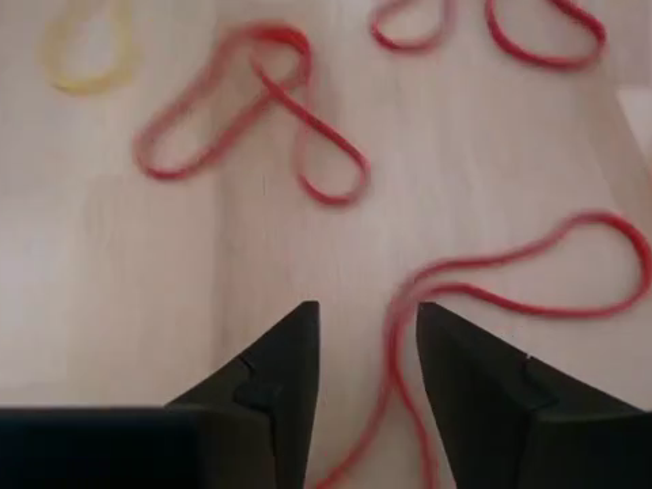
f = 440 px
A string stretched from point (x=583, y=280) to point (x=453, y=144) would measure 58 millimeters.
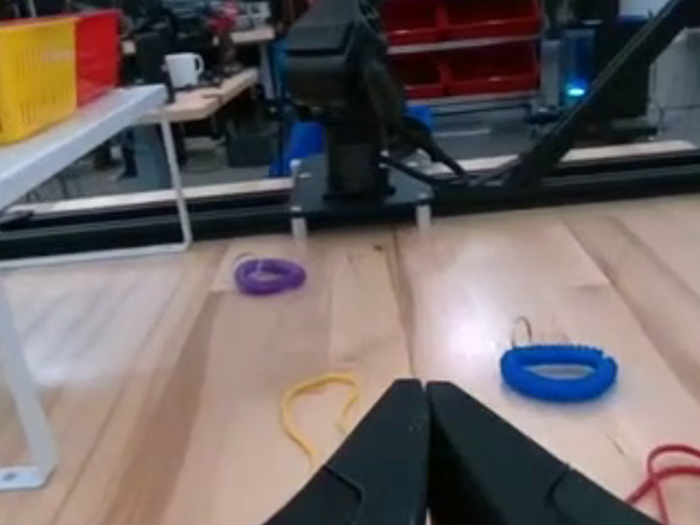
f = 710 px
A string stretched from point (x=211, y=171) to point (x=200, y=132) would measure 136 millimeters.
